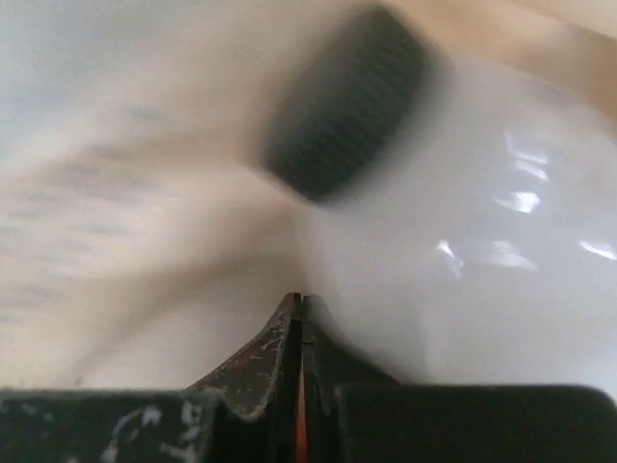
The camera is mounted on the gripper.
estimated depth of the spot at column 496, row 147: 0.153 meters
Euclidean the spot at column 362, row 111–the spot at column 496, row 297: 0.084 meters
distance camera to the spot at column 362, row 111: 0.131 meters
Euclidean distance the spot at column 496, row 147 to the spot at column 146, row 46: 0.110 meters
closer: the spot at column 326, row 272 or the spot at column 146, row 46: the spot at column 146, row 46
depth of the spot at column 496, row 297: 0.165 meters
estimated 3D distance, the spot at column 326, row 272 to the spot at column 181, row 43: 0.081 meters
